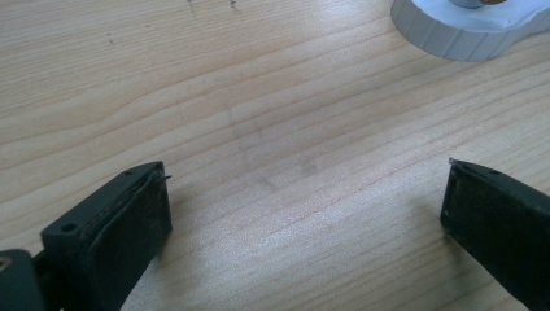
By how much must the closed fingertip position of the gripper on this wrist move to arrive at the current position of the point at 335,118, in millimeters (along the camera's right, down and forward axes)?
(14, -21, 1)

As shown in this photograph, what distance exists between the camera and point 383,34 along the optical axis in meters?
0.136

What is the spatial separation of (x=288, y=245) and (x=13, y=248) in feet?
0.298

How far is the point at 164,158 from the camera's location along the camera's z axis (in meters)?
0.106

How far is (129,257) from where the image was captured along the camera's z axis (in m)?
0.065

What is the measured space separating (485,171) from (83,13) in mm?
186

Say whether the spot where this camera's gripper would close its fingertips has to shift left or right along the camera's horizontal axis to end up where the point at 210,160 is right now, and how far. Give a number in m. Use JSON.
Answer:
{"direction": "left", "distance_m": 0.034}

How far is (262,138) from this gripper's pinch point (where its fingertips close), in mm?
20

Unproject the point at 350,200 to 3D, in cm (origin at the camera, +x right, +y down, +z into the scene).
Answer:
(2.7, 1.6, 9.9)

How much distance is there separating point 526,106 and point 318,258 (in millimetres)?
109

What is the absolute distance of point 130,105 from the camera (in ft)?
0.385

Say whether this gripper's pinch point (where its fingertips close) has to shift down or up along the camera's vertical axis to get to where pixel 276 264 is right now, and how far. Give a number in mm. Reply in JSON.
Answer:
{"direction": "down", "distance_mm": 28}

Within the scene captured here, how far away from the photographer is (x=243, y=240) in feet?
0.304

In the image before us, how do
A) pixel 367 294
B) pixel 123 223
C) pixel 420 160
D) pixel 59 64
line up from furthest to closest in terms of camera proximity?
pixel 59 64 > pixel 420 160 > pixel 367 294 > pixel 123 223

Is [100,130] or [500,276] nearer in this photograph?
[500,276]

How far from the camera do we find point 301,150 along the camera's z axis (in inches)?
4.23

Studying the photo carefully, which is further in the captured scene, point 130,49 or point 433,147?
point 130,49

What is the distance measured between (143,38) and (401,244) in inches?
5.61

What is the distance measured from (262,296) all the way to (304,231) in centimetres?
2.4

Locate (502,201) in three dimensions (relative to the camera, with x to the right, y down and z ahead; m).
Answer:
(0.056, 0.011, 0.067)

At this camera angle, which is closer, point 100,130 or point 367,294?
point 367,294

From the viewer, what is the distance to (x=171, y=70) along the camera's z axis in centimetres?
12.6

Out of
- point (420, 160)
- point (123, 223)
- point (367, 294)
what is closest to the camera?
point (123, 223)

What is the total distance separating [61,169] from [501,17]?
0.189 m

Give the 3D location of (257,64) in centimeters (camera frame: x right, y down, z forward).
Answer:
(-0.7, -4.1, 12.7)

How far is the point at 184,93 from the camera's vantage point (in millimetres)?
120

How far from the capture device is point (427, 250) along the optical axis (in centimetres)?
9.1
